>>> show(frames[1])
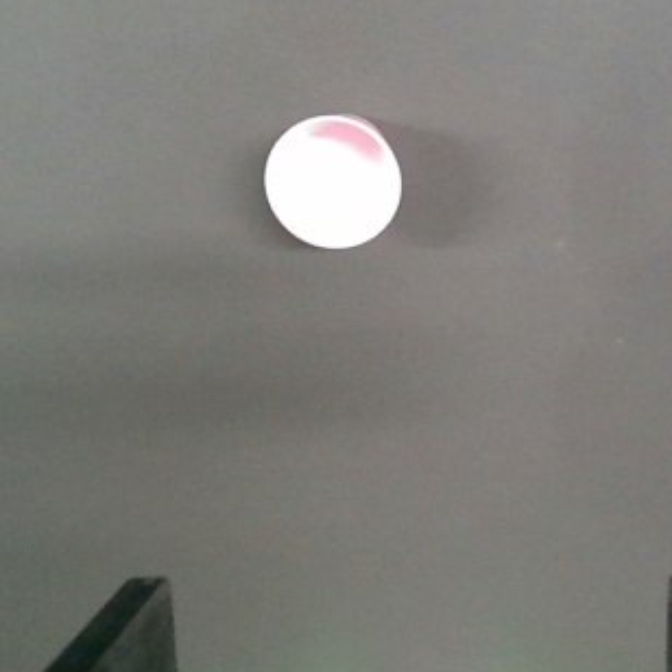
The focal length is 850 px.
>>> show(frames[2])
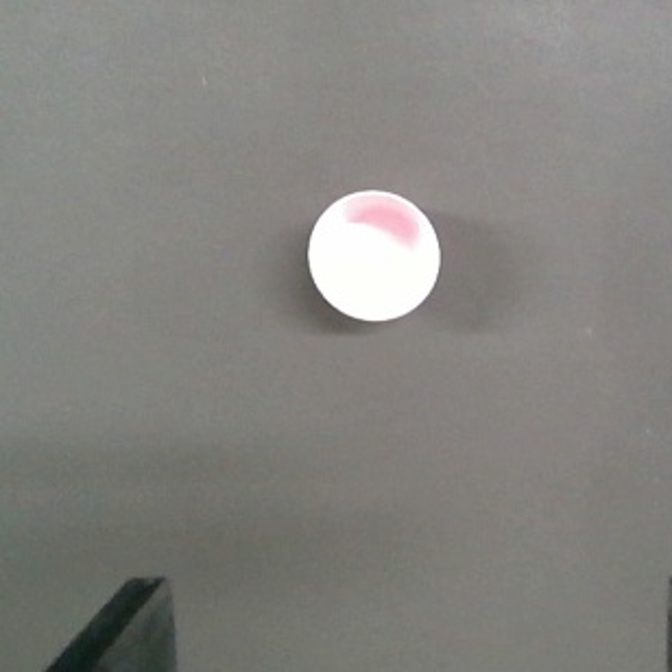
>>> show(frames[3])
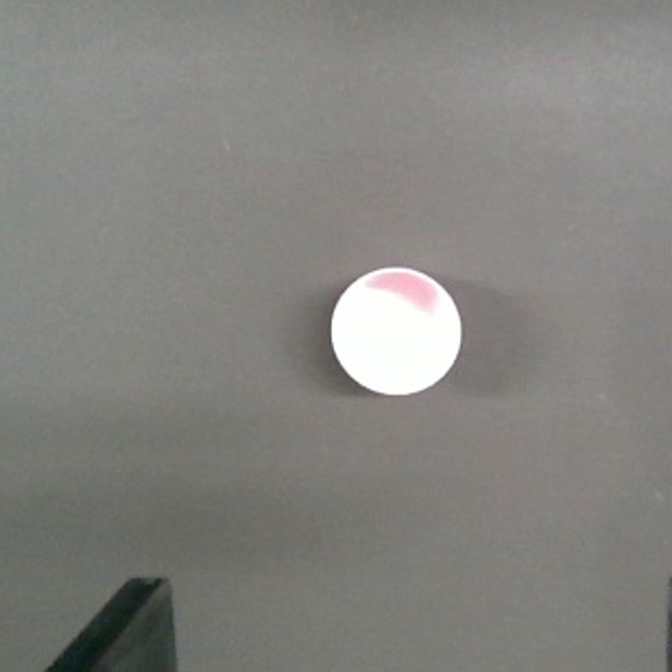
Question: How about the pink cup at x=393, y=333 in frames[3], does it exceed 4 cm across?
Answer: Yes.

